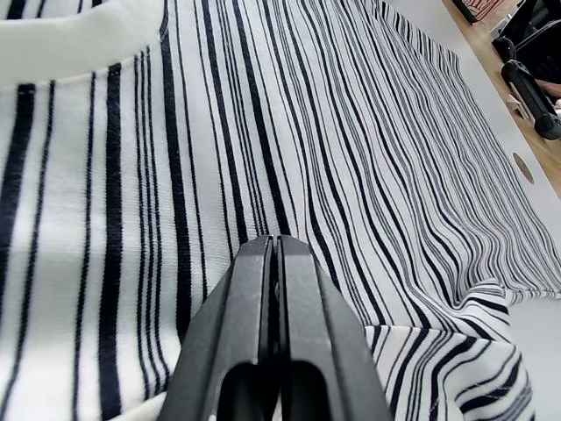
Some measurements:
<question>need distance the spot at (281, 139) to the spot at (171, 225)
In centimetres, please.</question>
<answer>Straight line: 7.0 cm.</answer>
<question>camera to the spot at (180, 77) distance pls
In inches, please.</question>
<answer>About 4.5 in.</answer>
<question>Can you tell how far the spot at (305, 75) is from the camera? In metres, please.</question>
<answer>0.165 m or so.</answer>
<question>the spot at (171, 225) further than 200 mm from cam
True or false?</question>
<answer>False</answer>
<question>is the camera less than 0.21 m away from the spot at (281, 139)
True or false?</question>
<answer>True</answer>
